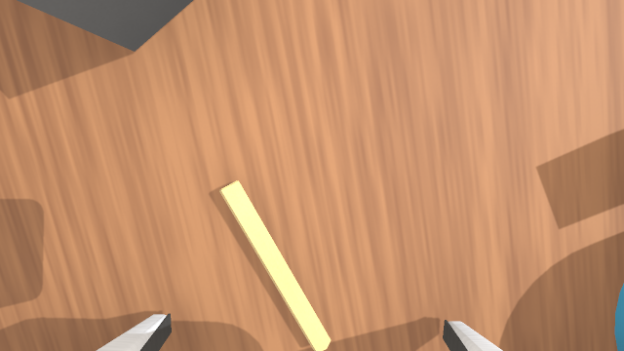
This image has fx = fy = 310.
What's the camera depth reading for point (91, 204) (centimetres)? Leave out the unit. 11.6
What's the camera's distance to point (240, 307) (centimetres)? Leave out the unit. 12.2
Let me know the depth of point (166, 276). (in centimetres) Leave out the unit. 12.0
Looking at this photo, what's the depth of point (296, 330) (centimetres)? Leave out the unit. 12.3
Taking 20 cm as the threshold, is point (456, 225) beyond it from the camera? No.
